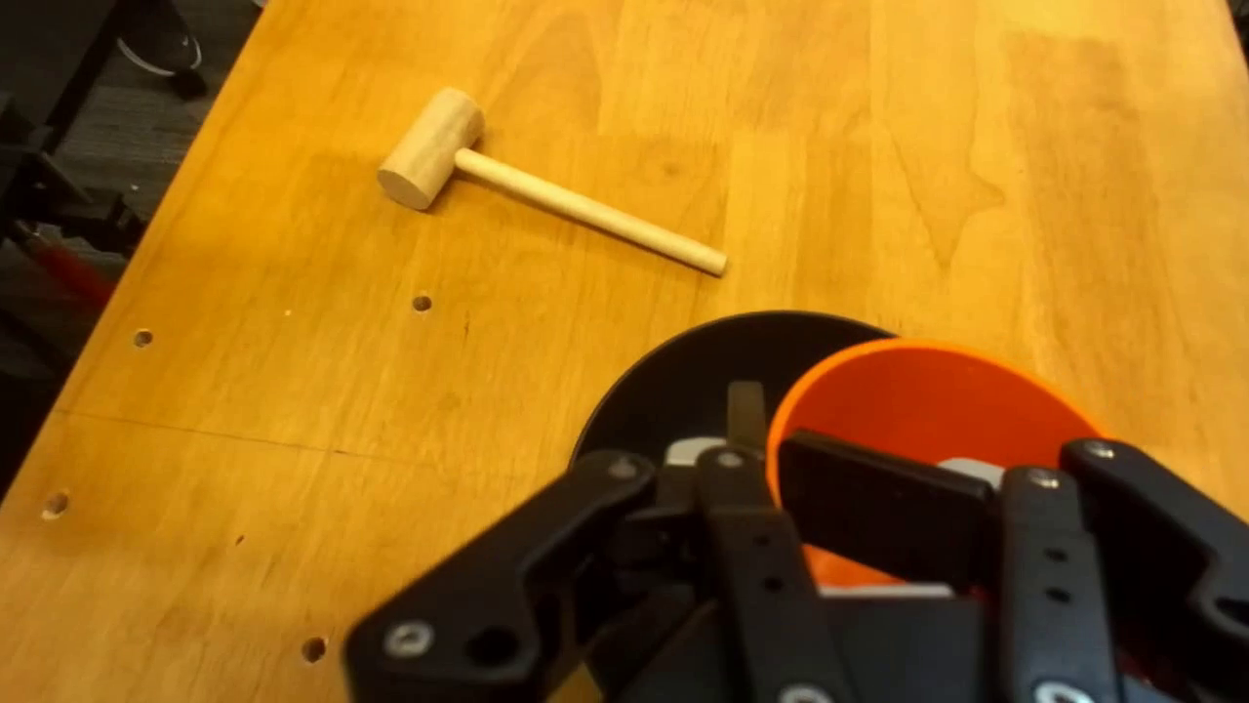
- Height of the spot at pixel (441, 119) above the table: 2.8 cm.
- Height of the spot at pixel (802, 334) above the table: 6.9 cm.
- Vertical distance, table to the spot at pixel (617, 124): 0.0 cm.
